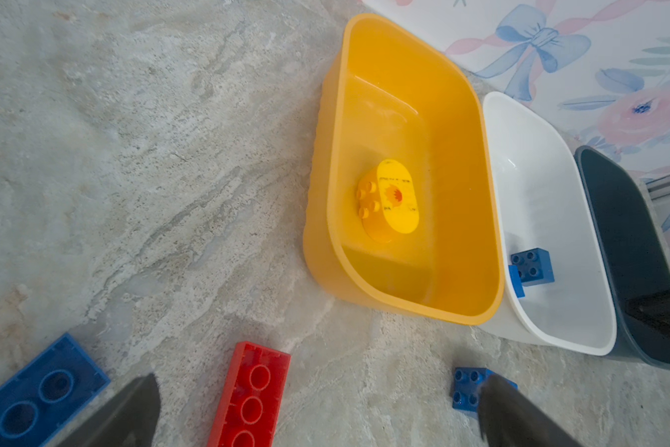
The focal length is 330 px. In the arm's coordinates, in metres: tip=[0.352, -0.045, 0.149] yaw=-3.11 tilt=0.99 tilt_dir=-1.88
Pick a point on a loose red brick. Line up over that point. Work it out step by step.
Loose red brick: at (248, 411)
Spot straight below the gripper: (212, 383)
Error right in the image ≈ 0.019 m
Error up in the image ≈ -0.014 m
Image right, in the arm's axes = (cos(yaw), sin(yaw)) = (cos(-3.11), sin(-3.11)) = (-1.000, -0.032)
Image up, in the arm's axes = (-sin(yaw), cos(yaw)) = (0.032, -1.000)
Move = error right * image right + error up * image up = 0.019 * (-1.000, -0.032) + (-0.014) * (0.032, -1.000) = (-0.019, 0.013) m
Goal = tip + move = (0.352, -0.045) + (-0.019, 0.013) = (0.333, -0.032) m
Distance to move = sqrt((-0.019)^2 + 0.013^2) = 0.023 m
Lined up to begin with (within 0.02 m)? 0.023 >= 0.02, so no
